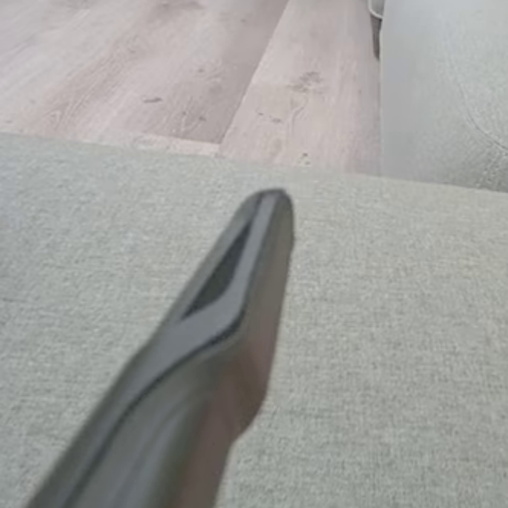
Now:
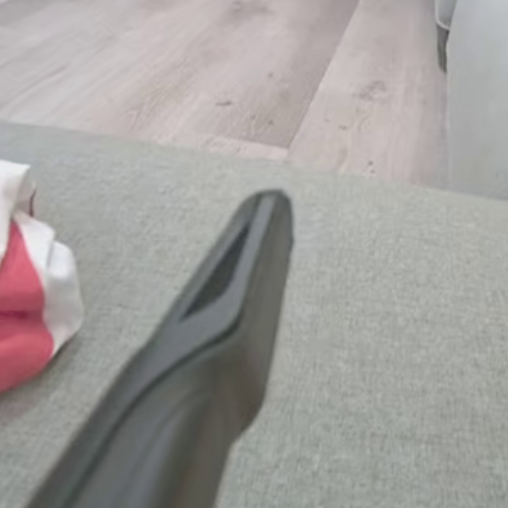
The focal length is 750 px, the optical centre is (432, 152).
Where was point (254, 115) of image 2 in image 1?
[185, 111]
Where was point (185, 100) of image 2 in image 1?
[112, 98]
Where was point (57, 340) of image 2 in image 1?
out of view
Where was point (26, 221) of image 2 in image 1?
out of view
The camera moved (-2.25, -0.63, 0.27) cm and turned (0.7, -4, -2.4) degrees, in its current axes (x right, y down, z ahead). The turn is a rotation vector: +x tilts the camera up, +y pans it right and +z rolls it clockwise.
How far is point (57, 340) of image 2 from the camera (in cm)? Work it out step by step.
Match in image 1: out of view, so can't triangulate
Depth by eye ≈ 24.8 cm
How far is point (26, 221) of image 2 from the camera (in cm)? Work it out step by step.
Match in image 1: out of view, so can't triangulate
Depth by eye ≈ 25.6 cm
